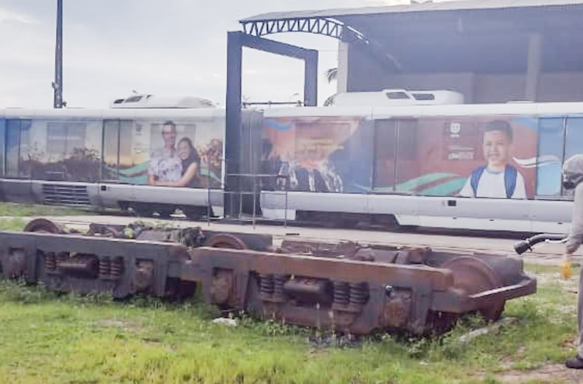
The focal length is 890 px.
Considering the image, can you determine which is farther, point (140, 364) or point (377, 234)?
point (377, 234)

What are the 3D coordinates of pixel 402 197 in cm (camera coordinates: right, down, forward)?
(246, 13, 1969)

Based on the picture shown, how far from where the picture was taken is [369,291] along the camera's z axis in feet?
25.4

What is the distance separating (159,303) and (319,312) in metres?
1.95

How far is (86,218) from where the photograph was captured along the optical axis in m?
20.4

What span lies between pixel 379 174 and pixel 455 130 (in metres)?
1.97

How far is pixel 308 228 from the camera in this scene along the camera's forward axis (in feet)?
66.9

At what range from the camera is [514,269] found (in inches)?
343

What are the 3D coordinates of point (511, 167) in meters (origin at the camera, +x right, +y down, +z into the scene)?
(4.60, -0.51, 18.68)

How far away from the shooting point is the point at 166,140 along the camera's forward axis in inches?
874

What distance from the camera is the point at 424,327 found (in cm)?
742

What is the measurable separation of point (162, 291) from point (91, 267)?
1001 mm

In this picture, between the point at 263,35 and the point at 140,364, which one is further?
the point at 263,35

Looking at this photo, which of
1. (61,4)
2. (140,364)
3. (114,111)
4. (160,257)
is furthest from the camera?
(61,4)

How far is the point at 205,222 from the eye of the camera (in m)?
21.0

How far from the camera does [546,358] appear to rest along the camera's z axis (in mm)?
7001

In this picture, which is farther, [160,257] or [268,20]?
[268,20]

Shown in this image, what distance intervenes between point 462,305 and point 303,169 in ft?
44.7

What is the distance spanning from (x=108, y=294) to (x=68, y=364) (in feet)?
9.53

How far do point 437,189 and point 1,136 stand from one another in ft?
41.2

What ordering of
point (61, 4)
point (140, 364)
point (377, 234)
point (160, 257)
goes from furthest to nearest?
point (61, 4), point (377, 234), point (160, 257), point (140, 364)

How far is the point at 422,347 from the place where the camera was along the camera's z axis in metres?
7.28

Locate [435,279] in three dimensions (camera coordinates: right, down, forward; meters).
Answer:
(1.19, 0.72, 7.37)
